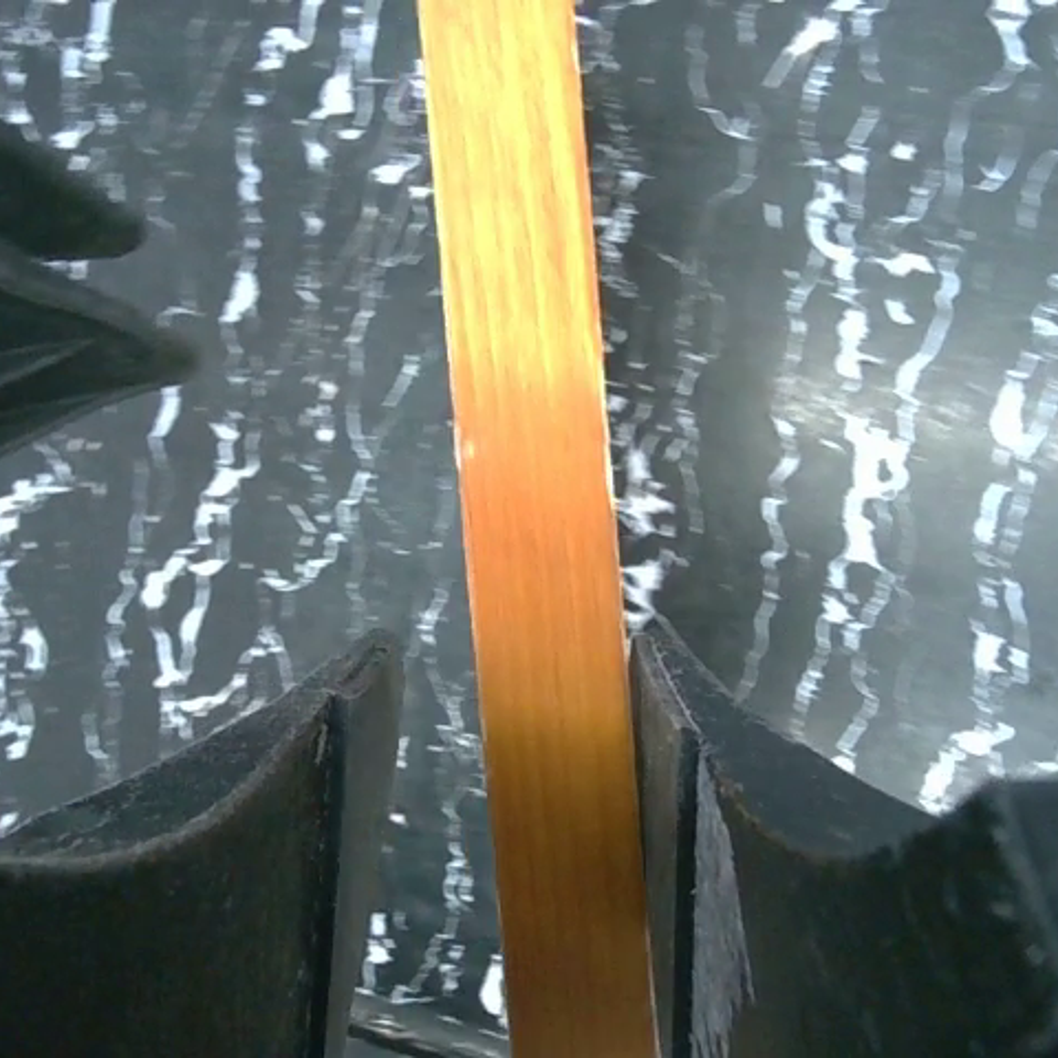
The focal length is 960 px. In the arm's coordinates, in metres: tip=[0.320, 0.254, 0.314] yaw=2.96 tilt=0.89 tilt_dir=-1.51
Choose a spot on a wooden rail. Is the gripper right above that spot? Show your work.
Wooden rail: pixel (554, 1001)
Going straight down, the gripper lands at: (509, 651)
Error right in the picture ≈ 0.009 m
Error up in the picture ≈ -0.050 m
Picture right, in the arm's axes = (cos(yaw), sin(yaw)) = (cos(2.96), sin(2.96)) = (-0.984, 0.181)
Picture up, in the arm's axes = (-sin(yaw), cos(yaw)) = (-0.181, -0.984)
Move = error right · picture right + error up · picture up = 0.009 · (-0.984, 0.181) + (-0.050) · (-0.181, -0.984) = (0.000, 0.051) m
Goal = tip + move = (0.320, 0.254) + (0.000, 0.051) = (0.320, 0.305) m
Distance to move = √(0.000² + 0.051²) = 0.051 m
Lined up (within 0.02 m)? 0.051 ≥ 0.02, so no
